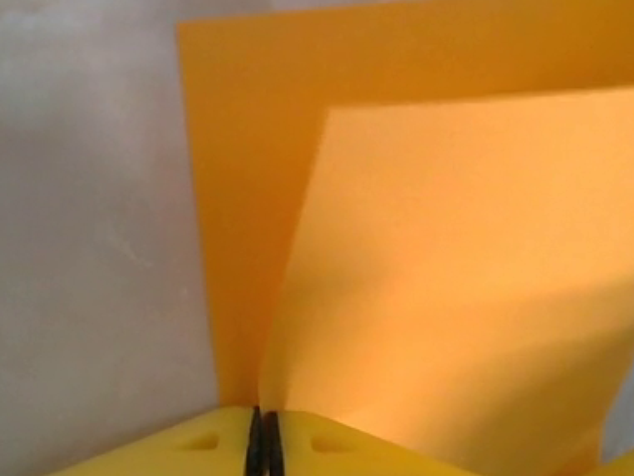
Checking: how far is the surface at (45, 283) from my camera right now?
72 mm or so.
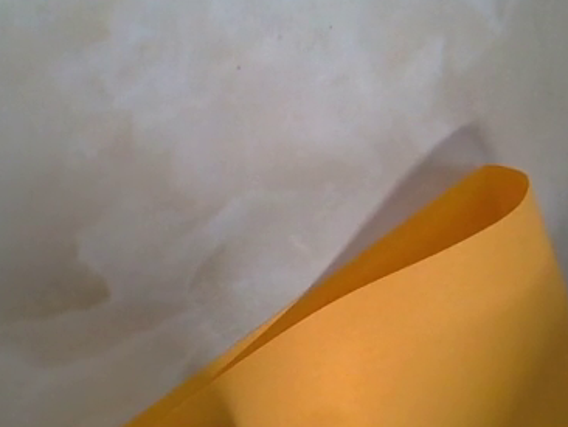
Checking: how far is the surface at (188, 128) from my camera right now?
84 mm or so.
